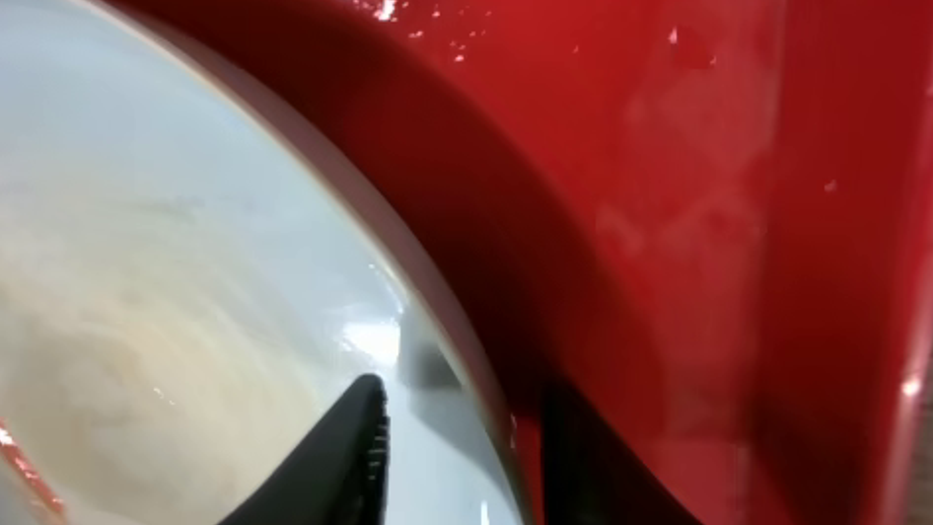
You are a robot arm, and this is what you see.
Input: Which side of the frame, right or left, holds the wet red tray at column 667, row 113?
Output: Right
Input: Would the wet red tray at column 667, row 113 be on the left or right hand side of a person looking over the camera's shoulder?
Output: Right
